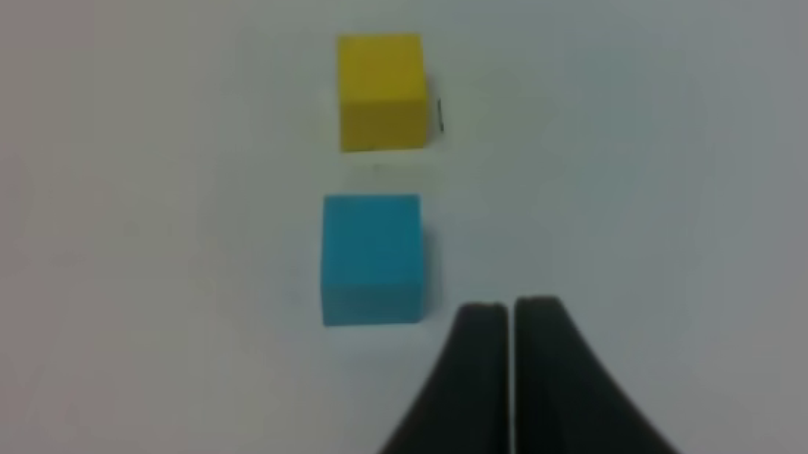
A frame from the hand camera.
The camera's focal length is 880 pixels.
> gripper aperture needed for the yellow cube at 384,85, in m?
around 0.038m
